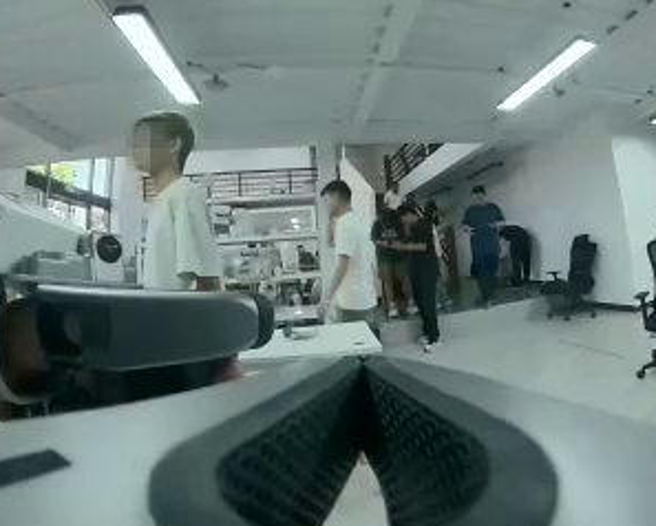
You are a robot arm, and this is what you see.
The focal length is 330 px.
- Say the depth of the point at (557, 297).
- 4.25 meters.
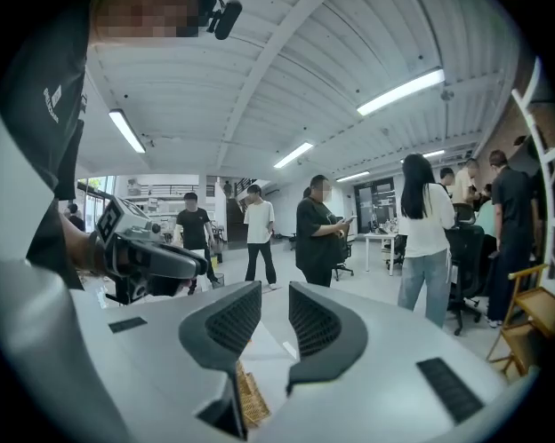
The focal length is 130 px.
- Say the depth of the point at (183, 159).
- 2.90 meters.
